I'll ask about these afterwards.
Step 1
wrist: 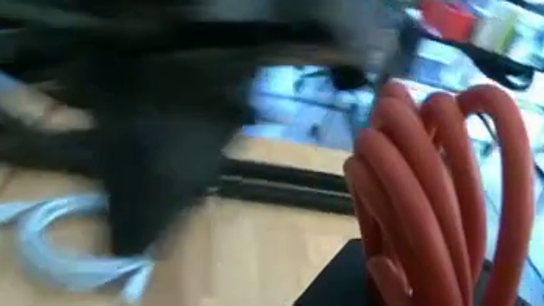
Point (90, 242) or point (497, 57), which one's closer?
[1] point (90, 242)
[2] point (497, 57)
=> [1] point (90, 242)
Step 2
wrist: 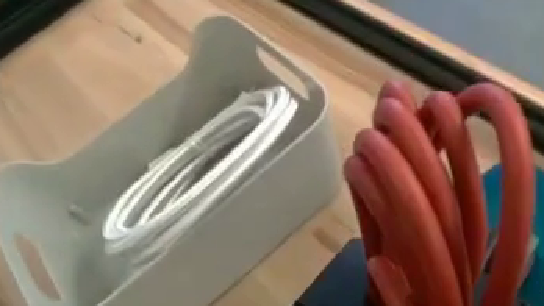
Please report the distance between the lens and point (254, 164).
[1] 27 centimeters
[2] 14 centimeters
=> [1] 27 centimeters
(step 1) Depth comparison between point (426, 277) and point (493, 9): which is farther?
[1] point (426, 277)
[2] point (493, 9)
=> [2] point (493, 9)
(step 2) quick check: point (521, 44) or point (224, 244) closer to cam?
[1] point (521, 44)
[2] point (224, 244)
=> [2] point (224, 244)
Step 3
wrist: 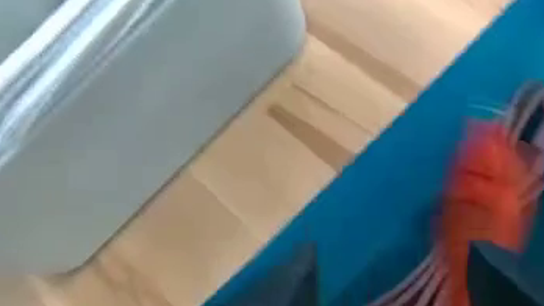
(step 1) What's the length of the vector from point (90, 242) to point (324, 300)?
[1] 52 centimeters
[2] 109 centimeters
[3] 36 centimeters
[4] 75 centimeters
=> [1] 52 centimeters
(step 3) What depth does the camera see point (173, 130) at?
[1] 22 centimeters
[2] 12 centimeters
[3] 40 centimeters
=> [1] 22 centimeters
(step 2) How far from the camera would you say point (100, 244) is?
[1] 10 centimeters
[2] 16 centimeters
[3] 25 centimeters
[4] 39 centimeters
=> [4] 39 centimeters
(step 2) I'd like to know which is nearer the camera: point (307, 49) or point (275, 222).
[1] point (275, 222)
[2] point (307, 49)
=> [1] point (275, 222)
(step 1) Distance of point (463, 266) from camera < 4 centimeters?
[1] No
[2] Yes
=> [1] No
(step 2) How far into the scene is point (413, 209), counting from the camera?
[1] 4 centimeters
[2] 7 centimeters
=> [2] 7 centimeters
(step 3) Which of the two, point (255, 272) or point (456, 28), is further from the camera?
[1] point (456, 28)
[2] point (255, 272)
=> [1] point (456, 28)
